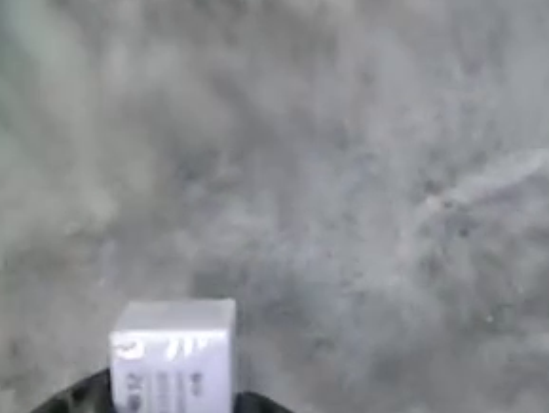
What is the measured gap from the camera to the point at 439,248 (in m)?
0.148

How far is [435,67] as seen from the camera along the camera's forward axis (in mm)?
146

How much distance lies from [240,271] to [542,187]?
53 mm

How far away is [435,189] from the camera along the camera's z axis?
147 millimetres

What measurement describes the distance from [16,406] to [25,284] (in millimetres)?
22

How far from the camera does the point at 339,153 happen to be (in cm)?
14.5

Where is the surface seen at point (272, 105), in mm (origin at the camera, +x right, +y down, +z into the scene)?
(0, -17, 144)

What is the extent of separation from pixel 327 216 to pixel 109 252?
3.8 centimetres

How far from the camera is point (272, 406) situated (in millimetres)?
124

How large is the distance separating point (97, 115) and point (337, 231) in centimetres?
4.5

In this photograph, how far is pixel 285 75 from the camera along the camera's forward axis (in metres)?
0.144

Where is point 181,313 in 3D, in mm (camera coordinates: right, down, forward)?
(-14, 16, 130)

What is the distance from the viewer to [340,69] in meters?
0.145

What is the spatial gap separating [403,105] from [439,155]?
0.010 meters

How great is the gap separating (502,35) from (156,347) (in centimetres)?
7.8

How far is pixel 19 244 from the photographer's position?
142 mm

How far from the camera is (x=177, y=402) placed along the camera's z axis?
11.9 centimetres

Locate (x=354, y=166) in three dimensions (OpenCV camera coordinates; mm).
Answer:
(13, -7, 146)
